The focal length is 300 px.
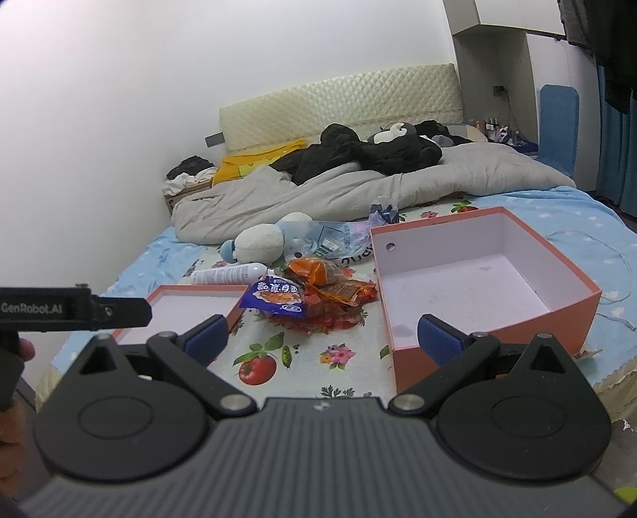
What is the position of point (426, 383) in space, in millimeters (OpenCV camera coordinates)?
(25, 33, 63)

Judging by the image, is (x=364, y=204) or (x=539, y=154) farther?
(x=539, y=154)

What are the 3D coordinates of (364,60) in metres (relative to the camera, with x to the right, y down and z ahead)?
(0.303, -1.376, 1.860)

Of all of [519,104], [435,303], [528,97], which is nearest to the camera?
[435,303]

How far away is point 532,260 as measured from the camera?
17.83 inches

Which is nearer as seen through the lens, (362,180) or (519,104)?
(362,180)

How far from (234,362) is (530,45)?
2268 mm

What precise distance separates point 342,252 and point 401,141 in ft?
2.462

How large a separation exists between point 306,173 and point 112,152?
1.347 metres

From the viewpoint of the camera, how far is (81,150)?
3.955 ft

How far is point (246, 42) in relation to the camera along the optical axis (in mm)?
1836

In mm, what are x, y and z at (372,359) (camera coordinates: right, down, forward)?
(78, 179, 441)

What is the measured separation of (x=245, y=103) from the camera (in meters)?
2.011

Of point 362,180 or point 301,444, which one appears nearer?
point 301,444

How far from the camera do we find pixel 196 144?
88.87 inches

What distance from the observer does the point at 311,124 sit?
2037 mm

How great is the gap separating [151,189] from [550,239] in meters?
2.255

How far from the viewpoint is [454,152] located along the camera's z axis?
1125 mm

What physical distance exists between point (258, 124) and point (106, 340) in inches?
88.60

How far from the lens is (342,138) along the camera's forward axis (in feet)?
4.215

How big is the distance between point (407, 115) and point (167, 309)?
195.9 centimetres

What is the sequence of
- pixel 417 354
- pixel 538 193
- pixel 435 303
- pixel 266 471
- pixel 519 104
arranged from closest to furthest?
pixel 266 471 → pixel 417 354 → pixel 435 303 → pixel 538 193 → pixel 519 104

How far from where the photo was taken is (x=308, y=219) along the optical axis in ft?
2.667
